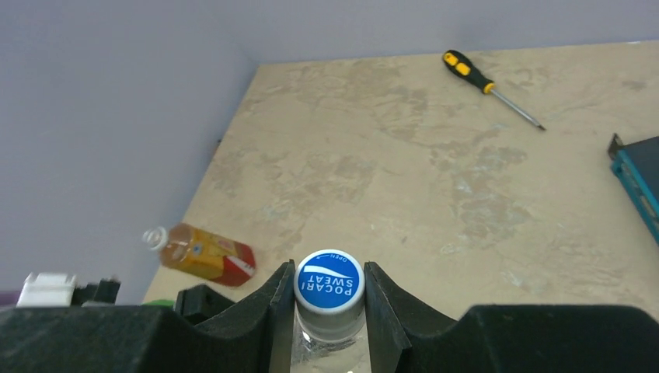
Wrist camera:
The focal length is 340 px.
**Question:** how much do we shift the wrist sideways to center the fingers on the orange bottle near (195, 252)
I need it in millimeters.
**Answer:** 189 mm left

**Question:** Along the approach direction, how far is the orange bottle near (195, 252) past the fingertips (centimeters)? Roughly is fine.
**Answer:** 21 cm

